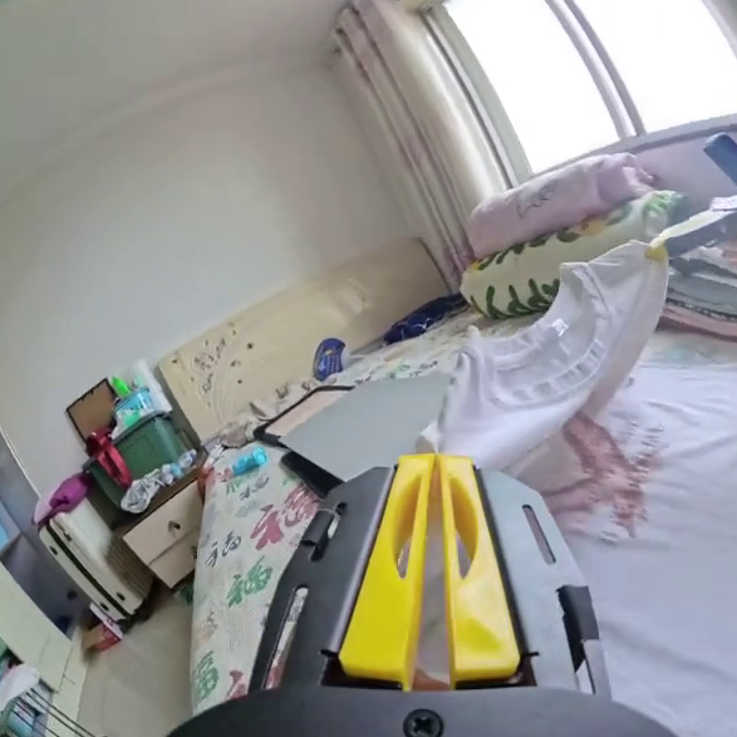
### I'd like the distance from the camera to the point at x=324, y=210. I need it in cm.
Maybe 470 centimeters.

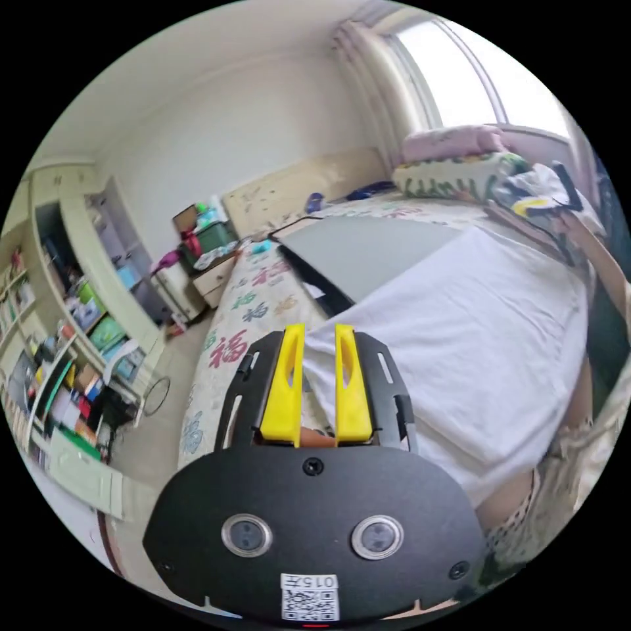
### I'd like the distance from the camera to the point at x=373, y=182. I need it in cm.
Maybe 365 centimeters.

